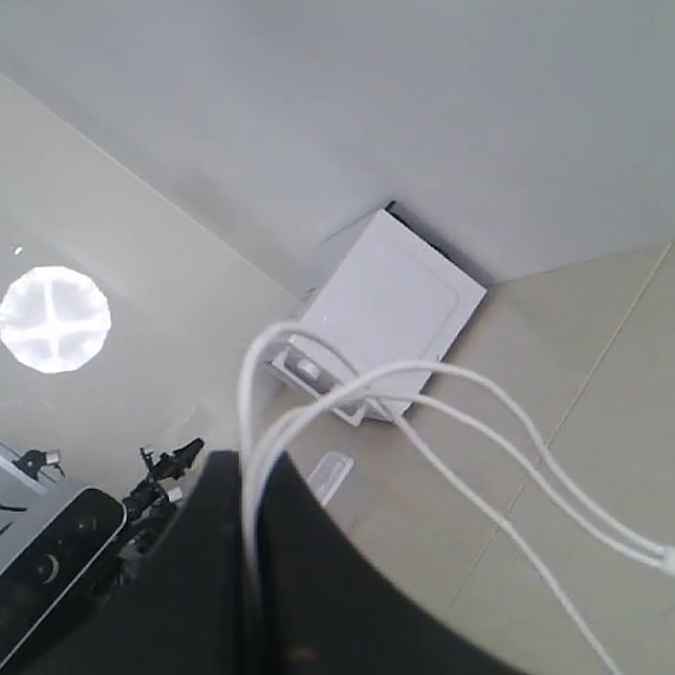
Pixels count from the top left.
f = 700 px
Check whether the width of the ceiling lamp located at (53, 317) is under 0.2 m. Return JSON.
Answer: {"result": false}
